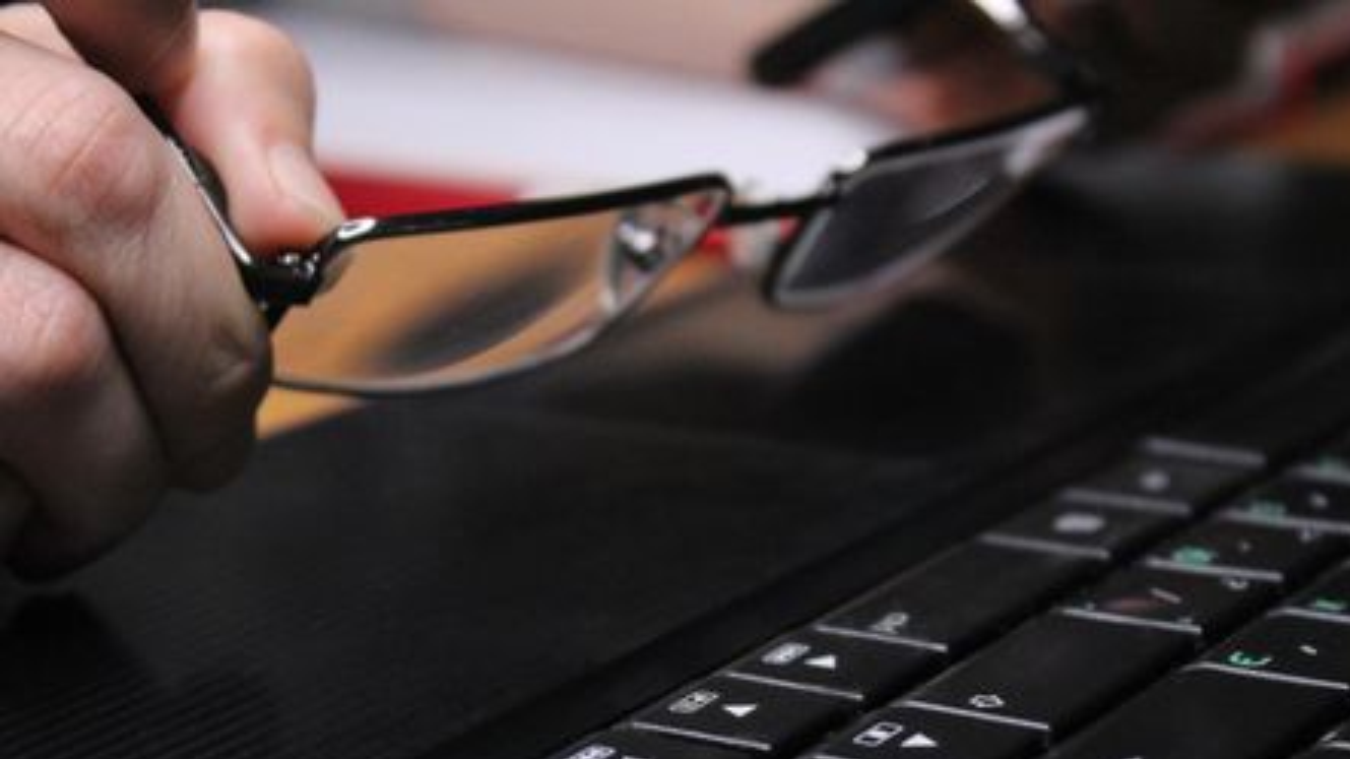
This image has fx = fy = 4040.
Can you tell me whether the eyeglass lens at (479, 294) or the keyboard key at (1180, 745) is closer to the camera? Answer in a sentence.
From the camera's viewpoint, the closer of the eyeglass lens at (479, 294) and the keyboard key at (1180, 745) is the keyboard key.
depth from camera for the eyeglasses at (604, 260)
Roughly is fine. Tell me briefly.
The eyeglasses at (604, 260) lie at roughly 0.45m from the camera.
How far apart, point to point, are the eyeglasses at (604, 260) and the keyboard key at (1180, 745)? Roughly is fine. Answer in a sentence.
Between the eyeglasses at (604, 260) and the keyboard key at (1180, 745), the distance is 0.11m.
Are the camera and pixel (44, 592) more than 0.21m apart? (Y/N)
Y
